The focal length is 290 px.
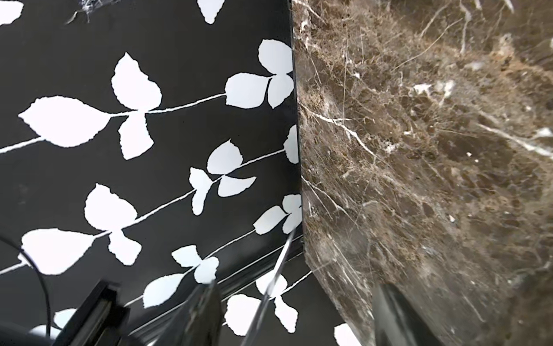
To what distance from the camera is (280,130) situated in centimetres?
66.0

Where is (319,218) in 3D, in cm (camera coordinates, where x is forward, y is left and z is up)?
(63.1, -9.4, -8.7)

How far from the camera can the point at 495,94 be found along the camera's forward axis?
0.213 m

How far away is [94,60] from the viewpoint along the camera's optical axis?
0.431m

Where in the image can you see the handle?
[270,284]

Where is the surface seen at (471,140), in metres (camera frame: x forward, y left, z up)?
(0.247, -0.174, 0.027)

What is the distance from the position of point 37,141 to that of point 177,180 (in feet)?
0.737

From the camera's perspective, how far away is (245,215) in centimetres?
75.4

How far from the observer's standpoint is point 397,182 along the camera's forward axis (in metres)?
0.359

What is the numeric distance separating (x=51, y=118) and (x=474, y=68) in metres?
0.544

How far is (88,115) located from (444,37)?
0.499m

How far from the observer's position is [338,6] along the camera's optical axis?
0.332 metres

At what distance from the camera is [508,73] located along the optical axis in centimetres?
19.8

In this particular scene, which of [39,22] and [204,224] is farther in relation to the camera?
[204,224]

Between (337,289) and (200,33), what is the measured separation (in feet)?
1.868

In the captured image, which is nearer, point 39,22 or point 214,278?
point 39,22

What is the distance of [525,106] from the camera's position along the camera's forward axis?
0.649ft

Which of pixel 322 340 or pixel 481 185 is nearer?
pixel 481 185
